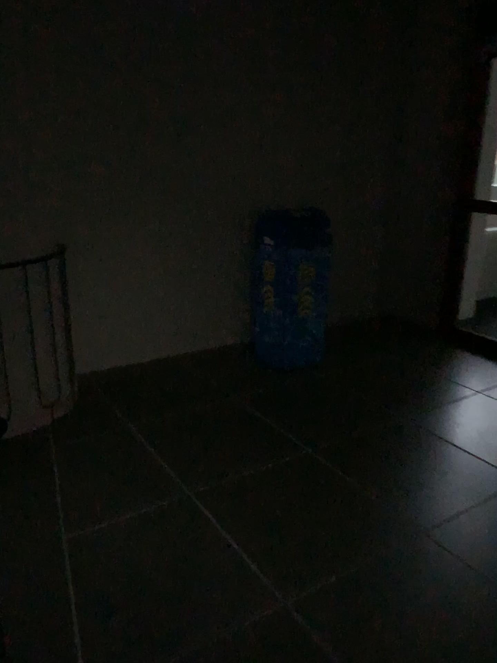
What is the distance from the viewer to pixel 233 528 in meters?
2.21

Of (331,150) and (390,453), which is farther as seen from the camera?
(331,150)

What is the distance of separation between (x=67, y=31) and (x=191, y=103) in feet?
2.62

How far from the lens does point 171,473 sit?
8.44 ft

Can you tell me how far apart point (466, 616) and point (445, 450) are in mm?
1082

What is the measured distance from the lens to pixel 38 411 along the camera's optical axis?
342 cm

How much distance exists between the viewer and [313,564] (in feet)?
6.64

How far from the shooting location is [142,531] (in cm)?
219

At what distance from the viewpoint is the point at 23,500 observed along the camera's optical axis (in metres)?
2.38

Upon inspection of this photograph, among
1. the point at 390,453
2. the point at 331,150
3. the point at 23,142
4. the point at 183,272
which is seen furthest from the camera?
the point at 331,150

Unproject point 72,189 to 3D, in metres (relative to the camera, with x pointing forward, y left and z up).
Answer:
(3.19, 1.01, 0.78)

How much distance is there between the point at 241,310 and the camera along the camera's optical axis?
402 centimetres

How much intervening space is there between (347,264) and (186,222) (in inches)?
57.6

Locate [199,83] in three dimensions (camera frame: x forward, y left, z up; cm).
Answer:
(341, 30, 149)

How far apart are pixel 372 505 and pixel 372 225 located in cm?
270

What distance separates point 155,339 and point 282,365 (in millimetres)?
883

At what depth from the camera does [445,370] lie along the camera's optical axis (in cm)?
384

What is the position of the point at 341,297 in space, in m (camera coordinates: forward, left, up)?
(4.50, -0.77, 0.22)

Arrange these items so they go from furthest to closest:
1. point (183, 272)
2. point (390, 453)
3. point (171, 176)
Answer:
point (183, 272) → point (171, 176) → point (390, 453)

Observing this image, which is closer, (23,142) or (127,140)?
(23,142)

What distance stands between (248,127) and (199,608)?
292 cm

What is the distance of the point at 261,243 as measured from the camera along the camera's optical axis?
3730 mm

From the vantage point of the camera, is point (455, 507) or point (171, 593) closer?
point (171, 593)
